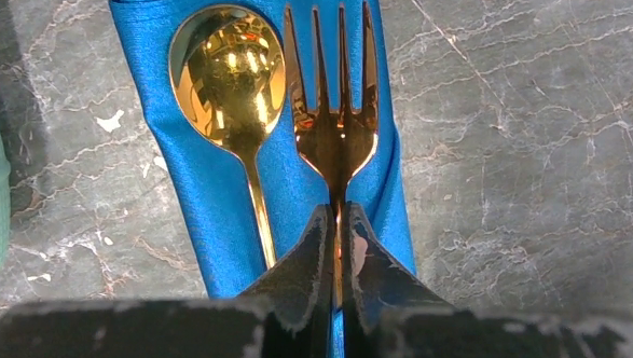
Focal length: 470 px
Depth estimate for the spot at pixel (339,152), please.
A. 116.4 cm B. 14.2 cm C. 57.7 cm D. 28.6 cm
B

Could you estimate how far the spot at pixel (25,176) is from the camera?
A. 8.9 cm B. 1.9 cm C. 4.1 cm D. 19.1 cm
D

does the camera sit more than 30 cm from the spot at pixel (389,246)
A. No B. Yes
A

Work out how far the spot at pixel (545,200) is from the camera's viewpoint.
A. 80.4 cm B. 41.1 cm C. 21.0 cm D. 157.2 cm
C

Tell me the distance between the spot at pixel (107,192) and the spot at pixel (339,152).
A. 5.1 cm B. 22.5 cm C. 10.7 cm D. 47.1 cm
C

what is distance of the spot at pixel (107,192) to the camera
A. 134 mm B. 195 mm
B

